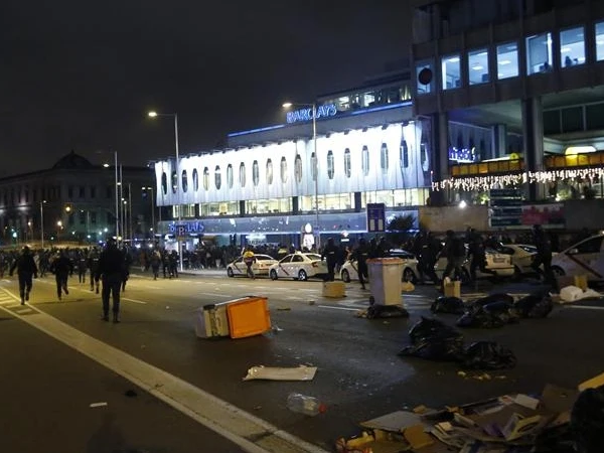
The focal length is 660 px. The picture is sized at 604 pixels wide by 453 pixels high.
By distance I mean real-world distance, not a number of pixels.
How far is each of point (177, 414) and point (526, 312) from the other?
7956 millimetres

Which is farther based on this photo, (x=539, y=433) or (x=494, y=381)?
(x=494, y=381)

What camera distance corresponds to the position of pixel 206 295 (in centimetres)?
2314

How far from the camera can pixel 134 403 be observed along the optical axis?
25.6ft

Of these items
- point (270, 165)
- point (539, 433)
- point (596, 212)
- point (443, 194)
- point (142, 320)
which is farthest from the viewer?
point (270, 165)

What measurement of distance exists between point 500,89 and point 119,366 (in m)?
40.3

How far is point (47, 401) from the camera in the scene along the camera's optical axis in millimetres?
8050

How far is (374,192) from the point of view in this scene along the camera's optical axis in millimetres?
53381

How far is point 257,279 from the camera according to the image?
3436 centimetres

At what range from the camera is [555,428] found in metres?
5.18

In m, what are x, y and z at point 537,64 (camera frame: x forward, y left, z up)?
(43.77, -15.55, 10.69)

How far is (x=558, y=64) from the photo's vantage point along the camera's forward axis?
1679 inches

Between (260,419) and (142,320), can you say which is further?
(142,320)

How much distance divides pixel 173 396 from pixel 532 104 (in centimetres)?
4098

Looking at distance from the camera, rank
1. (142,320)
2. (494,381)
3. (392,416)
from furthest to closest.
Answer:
(142,320) → (494,381) → (392,416)

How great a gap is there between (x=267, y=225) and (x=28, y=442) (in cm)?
5562

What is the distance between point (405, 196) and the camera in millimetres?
51904

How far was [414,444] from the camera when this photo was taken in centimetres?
558

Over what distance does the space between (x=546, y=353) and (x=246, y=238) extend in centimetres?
5710

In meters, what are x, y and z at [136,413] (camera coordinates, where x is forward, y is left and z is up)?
(7.34, 1.87, -2.10)

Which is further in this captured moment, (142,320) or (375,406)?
(142,320)

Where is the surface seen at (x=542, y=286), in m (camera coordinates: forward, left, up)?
(19.93, -7.23, -1.81)

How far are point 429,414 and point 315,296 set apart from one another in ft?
47.4
